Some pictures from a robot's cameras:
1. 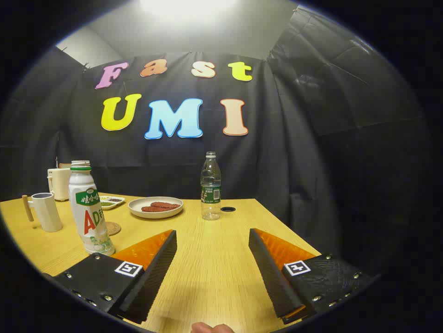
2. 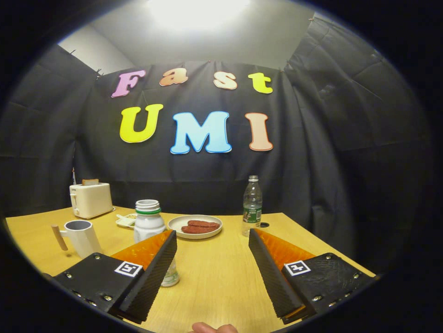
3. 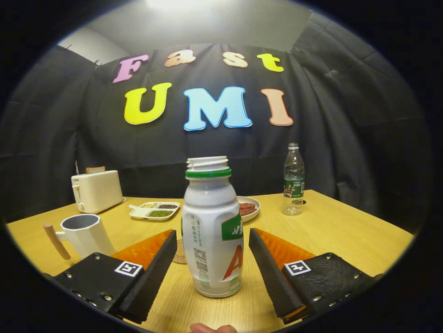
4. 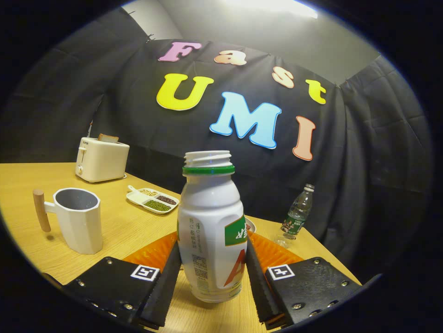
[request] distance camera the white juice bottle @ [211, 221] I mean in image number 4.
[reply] 0.089 metres.
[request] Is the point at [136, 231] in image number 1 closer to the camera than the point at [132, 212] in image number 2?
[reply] Yes.
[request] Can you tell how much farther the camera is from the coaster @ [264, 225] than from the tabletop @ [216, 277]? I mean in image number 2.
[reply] 0.301 metres.
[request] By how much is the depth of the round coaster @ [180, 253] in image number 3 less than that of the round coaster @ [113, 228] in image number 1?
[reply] 0.077 metres.
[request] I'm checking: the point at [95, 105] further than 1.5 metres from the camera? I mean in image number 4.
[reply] No.
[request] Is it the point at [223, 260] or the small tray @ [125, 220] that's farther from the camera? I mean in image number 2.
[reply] The small tray @ [125, 220].
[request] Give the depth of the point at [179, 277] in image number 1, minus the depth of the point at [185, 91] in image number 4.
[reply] -0.498 metres.
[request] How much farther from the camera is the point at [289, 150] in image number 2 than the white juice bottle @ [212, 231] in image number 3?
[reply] 0.701 metres.
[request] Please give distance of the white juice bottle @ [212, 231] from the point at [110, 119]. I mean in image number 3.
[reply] 0.896 metres.
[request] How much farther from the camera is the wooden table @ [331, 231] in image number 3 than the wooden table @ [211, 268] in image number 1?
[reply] 0.045 metres.
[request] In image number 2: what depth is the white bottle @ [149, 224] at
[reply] 0.181 metres.
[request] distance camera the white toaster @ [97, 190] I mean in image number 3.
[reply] 0.382 metres.
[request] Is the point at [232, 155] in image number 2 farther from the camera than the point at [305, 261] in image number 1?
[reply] Yes.
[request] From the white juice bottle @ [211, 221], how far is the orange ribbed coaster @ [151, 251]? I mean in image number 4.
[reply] 0.058 metres.
